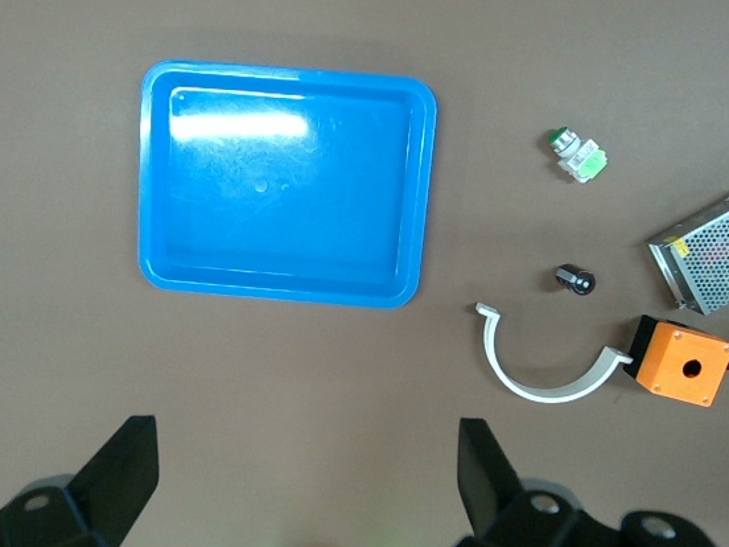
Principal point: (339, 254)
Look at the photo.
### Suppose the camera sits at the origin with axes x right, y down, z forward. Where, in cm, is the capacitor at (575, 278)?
(26.9, 2.7, 58.2)

